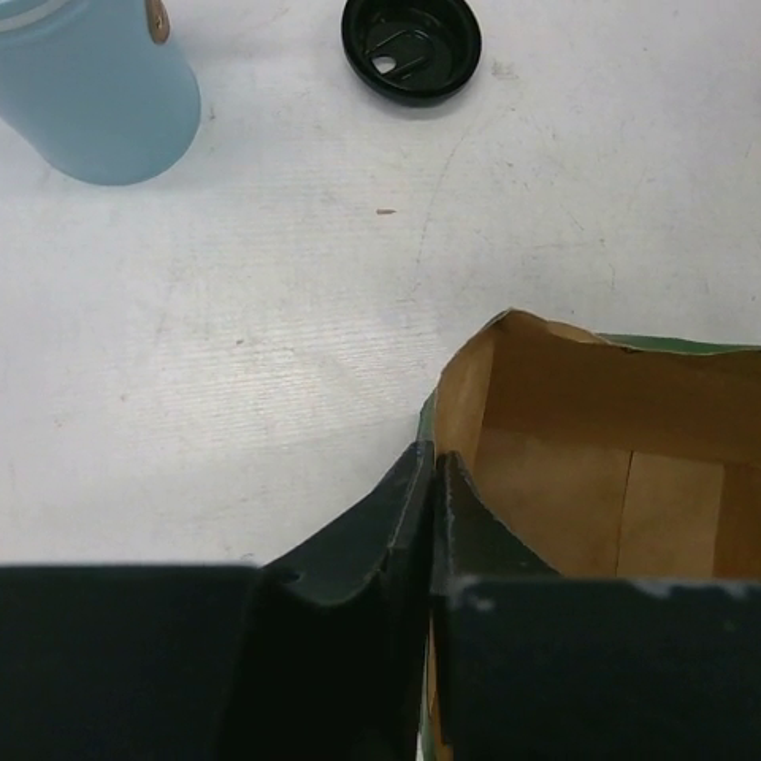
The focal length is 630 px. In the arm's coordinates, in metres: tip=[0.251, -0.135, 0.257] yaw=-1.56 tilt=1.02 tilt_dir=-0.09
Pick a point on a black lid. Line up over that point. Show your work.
Black lid: pixel (413, 48)
Going straight down, the gripper lands at: (389, 463)
Gap right in the picture ≈ 0.007 m
Gap up in the picture ≈ 0.273 m
Picture right, in the arm's axes = (cos(yaw), sin(yaw)) = (cos(-1.56), sin(-1.56)) = (0.011, -1.000)
Picture up, in the arm's axes = (-sin(yaw), cos(yaw)) = (1.000, 0.011)
Move = gap right × picture right + gap up × picture up = 0.007 × (0.011, -1.000) + 0.273 × (1.000, 0.011) = (0.273, -0.004) m
Target = tip + move = (0.251, -0.135) + (0.273, -0.004) = (0.524, -0.139) m
Length of the move = √(0.273² + (-0.004)²) = 0.273 m
Lined up to begin with (within 0.02 m)? 0.273 ≥ 0.02, so no
